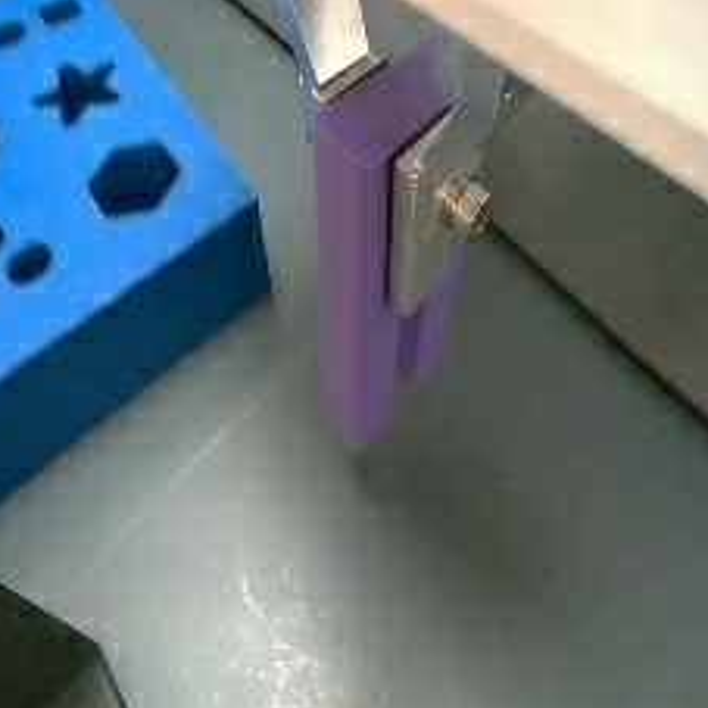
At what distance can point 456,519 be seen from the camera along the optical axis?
215 mm

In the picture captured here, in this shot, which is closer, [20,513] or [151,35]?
[20,513]

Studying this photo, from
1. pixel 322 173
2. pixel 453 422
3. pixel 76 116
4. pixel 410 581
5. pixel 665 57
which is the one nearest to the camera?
pixel 665 57

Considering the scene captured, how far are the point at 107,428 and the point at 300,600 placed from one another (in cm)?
11.3

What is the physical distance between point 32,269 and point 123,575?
0.367 ft

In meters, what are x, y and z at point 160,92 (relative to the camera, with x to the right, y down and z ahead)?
(-0.106, -0.108, 0.264)

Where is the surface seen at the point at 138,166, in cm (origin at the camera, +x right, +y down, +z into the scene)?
(-11.3, -7.4, 25.3)

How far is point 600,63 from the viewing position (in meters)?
0.07

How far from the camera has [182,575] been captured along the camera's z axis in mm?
205

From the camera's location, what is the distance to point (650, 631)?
7.70 inches

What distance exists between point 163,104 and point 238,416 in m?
0.13

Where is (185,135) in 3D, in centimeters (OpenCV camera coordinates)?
(-8.6, -8.4, 24.8)

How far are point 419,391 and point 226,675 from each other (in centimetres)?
12.6

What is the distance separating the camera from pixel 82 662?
181 mm

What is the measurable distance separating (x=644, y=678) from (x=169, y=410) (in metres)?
0.22

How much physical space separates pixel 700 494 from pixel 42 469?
0.30 metres

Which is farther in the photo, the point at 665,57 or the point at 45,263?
the point at 45,263

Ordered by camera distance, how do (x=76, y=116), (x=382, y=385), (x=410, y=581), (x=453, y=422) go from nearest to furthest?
(x=382, y=385), (x=410, y=581), (x=453, y=422), (x=76, y=116)

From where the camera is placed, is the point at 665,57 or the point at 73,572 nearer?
the point at 665,57

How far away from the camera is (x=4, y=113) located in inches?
10.05

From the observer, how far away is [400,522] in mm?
215

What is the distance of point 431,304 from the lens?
0.18 meters

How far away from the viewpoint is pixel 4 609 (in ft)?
0.45
